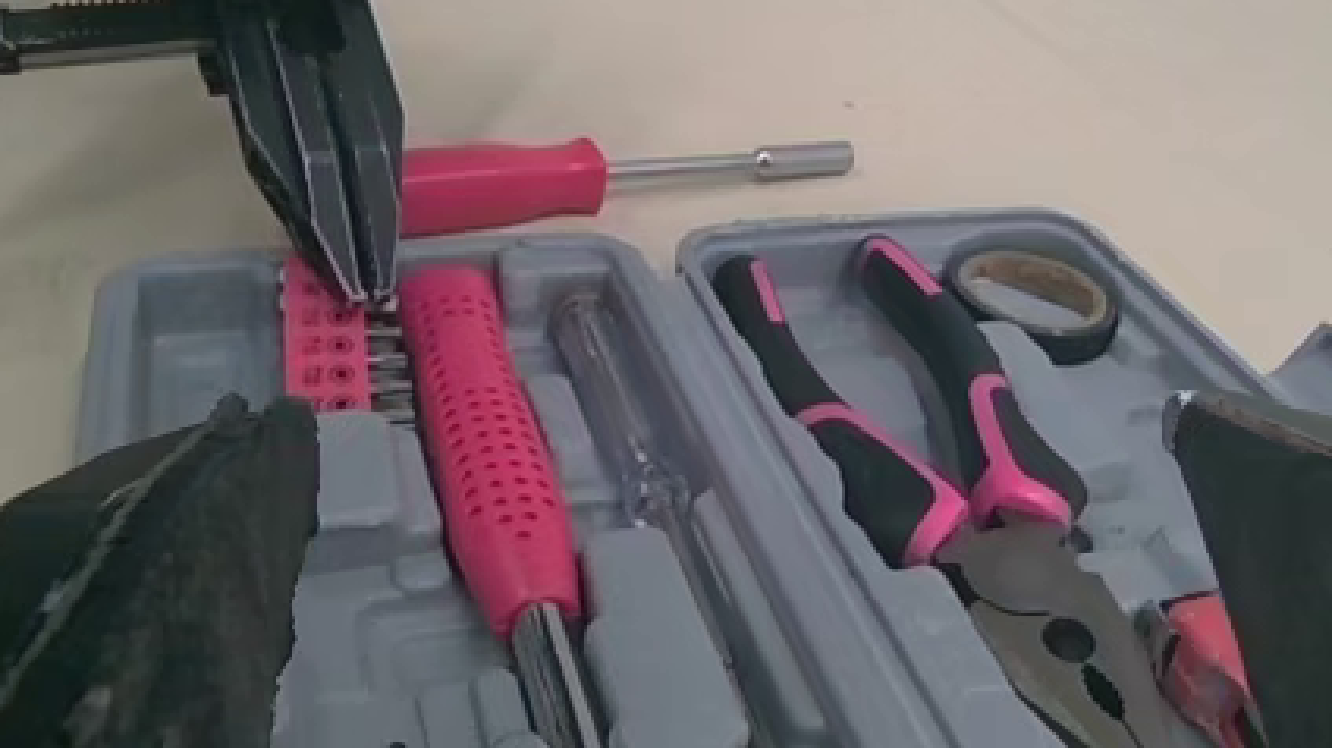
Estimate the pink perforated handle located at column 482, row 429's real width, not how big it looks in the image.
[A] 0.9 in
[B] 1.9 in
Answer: A
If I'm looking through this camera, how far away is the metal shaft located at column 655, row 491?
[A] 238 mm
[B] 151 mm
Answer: A
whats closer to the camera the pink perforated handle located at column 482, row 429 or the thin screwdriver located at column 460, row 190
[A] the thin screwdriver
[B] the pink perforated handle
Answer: B
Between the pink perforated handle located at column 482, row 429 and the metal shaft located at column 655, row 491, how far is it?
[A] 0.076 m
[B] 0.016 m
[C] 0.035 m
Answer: C
